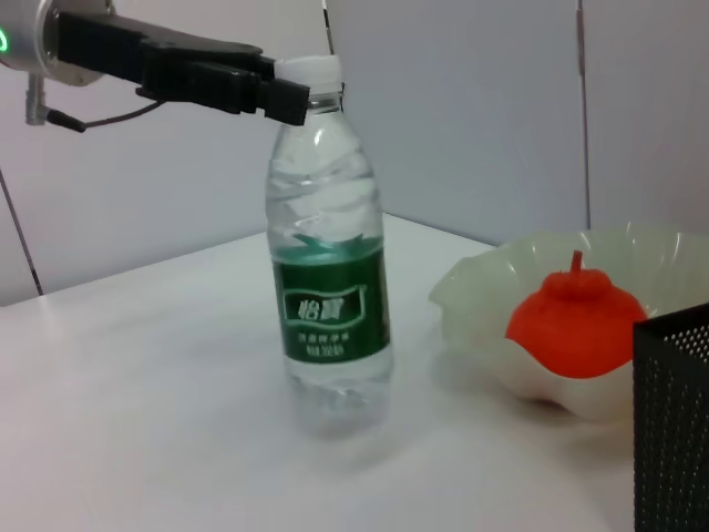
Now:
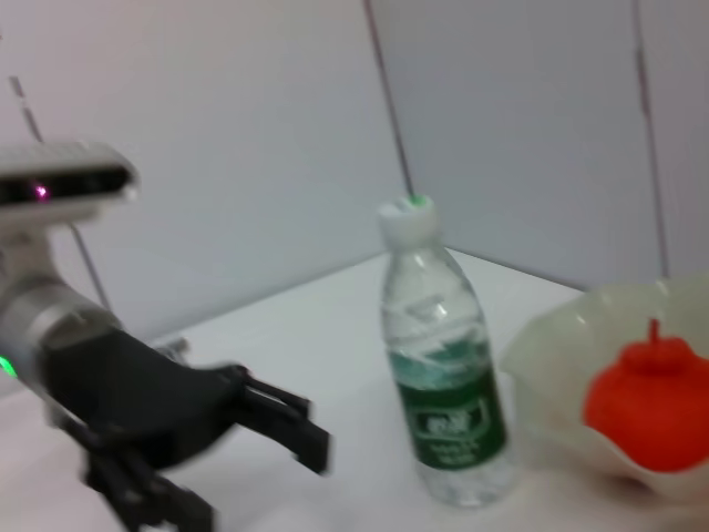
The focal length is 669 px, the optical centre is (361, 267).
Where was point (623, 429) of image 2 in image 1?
[541, 349]
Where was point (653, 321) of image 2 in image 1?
[577, 254]
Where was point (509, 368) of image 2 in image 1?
[438, 298]
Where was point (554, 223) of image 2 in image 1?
[488, 184]
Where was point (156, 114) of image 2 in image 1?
hidden
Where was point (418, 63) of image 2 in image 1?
[366, 23]
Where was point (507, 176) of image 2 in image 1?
[446, 138]
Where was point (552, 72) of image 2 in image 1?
[496, 32]
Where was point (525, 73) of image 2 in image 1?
[471, 33]
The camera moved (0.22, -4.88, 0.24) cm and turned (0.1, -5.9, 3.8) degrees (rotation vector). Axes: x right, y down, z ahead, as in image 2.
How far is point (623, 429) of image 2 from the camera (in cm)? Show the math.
Match in image 1: (541, 349)
Lens distortion: small
Corrected for the turn = (541, 349) rotated by (-0.1, 5.9, -3.8) degrees = (623, 338)
Disparity in y = 338 - 429 = -91 px
Pixels from centre = 338 - 267 = 71 px
Depth = (focal length * move down - pixels from centre * move ahead) / disparity = (669 * (-4.88) - 71 * 0.24) / (-91) = (-3264.72 - 17.04) / (-91) = -3281.76 / (-91) = 36.1 cm
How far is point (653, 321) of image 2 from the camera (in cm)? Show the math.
Match in image 1: (577, 254)
Lens distortion: small
Corrected for the turn = (577, 254) rotated by (-0.1, 5.9, -3.8) degrees = (655, 237)
Disparity in y = 237 - 321 = -84 px
Pixels from centre = 237 - 267 = -30 px
Depth = (focal length * move down - pixels from centre * move ahead) / disparity = (669 * (-4.88) - (-30) * 0.24) / (-84) = (-3264.72 - (-7.2)) / (-84) = -3257.52 / (-84) = 38.8 cm
